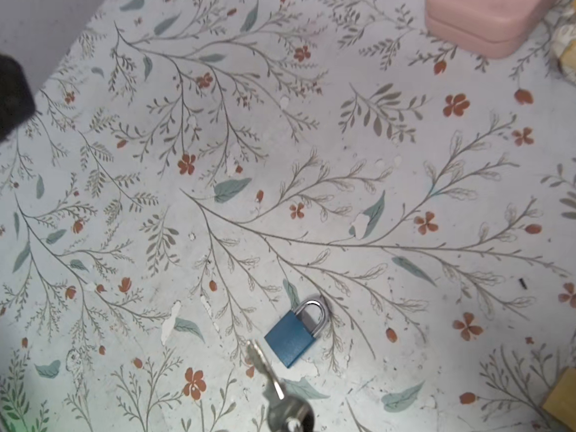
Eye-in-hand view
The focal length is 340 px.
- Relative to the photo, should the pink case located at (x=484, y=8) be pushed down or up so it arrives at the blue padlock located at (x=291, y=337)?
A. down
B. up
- A.
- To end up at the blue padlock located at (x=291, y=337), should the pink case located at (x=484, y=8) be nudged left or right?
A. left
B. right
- A.
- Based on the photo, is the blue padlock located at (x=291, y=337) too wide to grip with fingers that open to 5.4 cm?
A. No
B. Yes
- A.
